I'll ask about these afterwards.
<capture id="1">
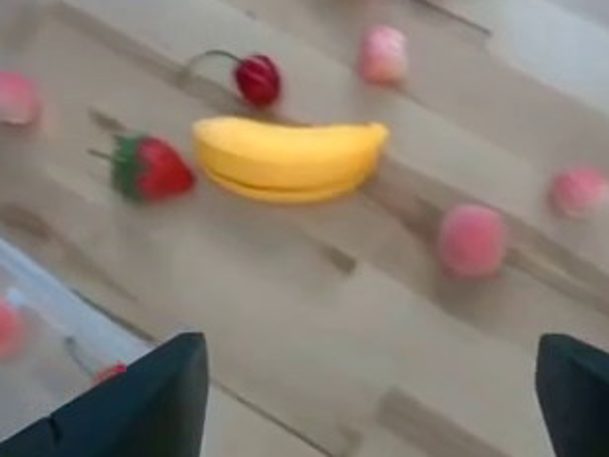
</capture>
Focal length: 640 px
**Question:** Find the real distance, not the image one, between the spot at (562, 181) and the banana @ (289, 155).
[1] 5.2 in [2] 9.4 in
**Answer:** 1

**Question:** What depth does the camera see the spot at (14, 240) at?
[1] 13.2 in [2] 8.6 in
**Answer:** 1

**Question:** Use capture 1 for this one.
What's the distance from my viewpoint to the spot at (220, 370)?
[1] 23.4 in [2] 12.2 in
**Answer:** 2

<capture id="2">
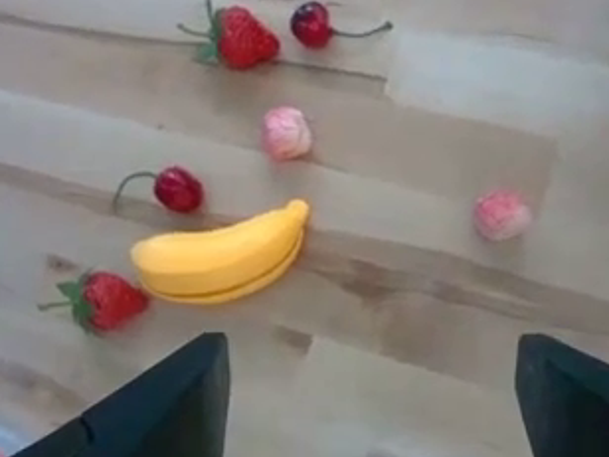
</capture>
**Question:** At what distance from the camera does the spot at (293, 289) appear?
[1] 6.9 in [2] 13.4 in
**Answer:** 2

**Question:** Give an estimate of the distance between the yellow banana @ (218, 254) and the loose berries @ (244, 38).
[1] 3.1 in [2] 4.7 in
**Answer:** 2

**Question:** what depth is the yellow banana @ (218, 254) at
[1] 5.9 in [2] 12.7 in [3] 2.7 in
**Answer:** 2

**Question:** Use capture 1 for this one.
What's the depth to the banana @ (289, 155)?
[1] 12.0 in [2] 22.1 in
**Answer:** 1

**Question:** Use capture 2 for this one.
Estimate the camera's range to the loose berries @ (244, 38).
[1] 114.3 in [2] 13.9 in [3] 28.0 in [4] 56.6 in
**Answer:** 2

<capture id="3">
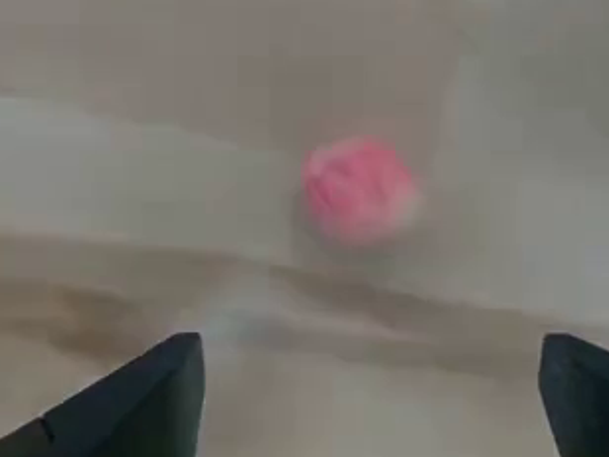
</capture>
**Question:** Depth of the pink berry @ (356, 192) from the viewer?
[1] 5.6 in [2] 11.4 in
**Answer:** 1

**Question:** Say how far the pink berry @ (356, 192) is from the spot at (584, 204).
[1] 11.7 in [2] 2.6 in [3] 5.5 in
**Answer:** 2

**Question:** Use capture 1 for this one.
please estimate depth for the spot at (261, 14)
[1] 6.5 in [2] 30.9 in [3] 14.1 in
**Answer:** 3

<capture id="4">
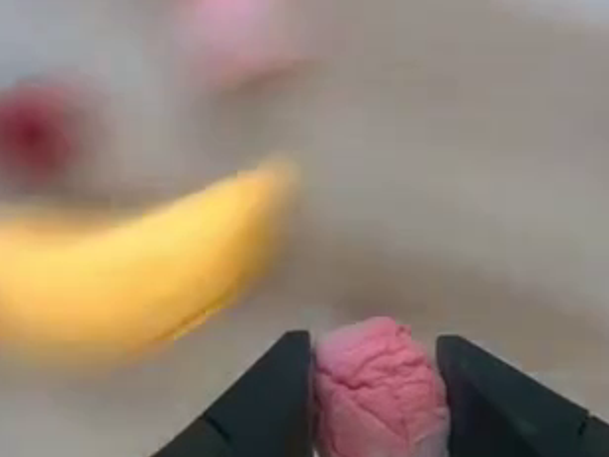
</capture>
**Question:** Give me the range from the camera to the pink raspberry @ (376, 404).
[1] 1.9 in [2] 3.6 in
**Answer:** 2

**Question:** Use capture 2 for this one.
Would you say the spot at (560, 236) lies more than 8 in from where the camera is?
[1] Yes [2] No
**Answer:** 1

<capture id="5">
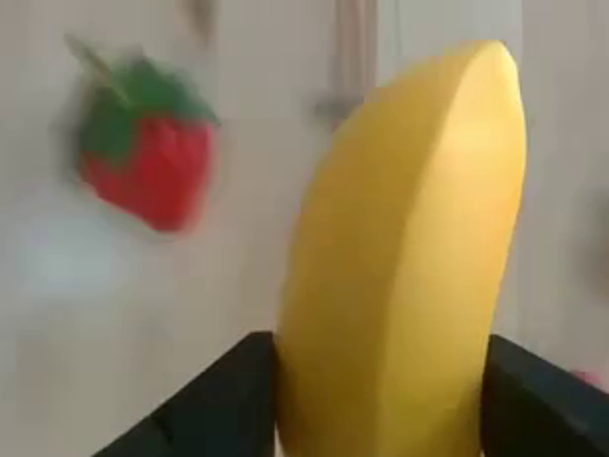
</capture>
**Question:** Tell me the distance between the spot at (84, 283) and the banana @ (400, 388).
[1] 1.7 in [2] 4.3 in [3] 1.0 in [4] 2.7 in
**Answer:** 2

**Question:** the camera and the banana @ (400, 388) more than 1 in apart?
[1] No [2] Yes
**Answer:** 2

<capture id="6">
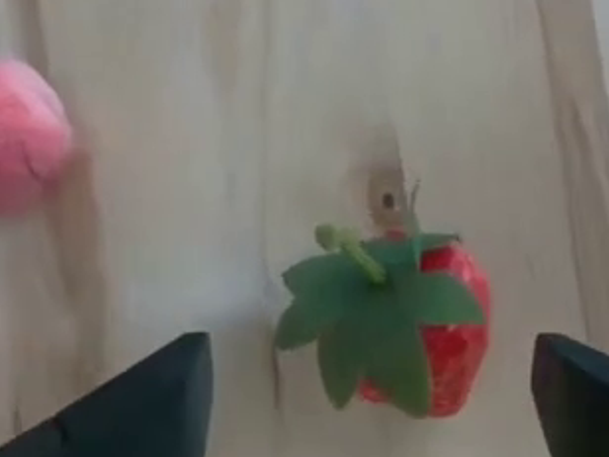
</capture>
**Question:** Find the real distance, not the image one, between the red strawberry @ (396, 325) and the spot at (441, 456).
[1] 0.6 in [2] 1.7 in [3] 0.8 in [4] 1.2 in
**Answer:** 2

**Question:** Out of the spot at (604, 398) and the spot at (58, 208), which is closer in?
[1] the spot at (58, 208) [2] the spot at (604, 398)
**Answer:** 2

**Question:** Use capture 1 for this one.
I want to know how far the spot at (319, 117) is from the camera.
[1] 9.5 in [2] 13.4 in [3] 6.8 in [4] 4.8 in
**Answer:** 2

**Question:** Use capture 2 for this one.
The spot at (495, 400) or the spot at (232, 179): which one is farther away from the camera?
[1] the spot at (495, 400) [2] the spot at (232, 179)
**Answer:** 2

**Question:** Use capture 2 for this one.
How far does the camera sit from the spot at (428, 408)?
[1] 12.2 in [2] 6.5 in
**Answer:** 1

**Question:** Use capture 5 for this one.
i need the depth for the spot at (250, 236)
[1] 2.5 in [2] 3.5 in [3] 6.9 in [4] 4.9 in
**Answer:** 3

